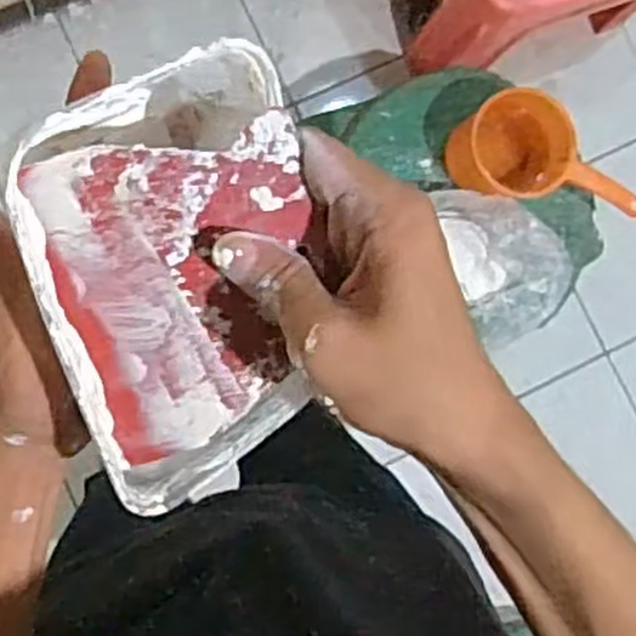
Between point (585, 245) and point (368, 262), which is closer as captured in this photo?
point (368, 262)

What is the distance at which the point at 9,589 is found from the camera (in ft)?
1.25

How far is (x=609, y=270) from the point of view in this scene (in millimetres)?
1563

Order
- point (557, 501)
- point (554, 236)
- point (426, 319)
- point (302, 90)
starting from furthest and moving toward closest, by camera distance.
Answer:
point (302, 90) → point (554, 236) → point (557, 501) → point (426, 319)

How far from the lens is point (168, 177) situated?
0.32 m

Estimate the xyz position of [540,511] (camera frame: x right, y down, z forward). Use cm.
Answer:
(7.6, 6.6, 33.3)

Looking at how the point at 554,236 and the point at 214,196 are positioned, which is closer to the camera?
the point at 214,196

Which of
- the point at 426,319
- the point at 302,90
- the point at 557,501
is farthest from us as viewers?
the point at 302,90

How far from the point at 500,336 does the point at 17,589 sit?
32.77 inches

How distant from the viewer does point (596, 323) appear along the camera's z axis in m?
1.56

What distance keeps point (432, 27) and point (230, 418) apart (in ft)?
3.74

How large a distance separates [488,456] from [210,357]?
0.346 feet

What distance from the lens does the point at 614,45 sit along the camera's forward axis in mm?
1523

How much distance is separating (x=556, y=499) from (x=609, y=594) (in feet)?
0.13

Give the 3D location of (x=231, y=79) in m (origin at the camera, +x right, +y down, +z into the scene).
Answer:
(-0.034, -0.094, 0.344)

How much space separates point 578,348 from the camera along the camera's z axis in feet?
5.03

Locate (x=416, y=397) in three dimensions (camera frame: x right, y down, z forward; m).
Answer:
(0.031, 0.026, 0.305)

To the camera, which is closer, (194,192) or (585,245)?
(194,192)

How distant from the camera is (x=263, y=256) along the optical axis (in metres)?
0.32

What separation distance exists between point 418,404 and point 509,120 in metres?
0.96

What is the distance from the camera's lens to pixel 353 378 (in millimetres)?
299

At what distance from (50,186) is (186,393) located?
0.317 feet

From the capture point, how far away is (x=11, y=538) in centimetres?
37.8
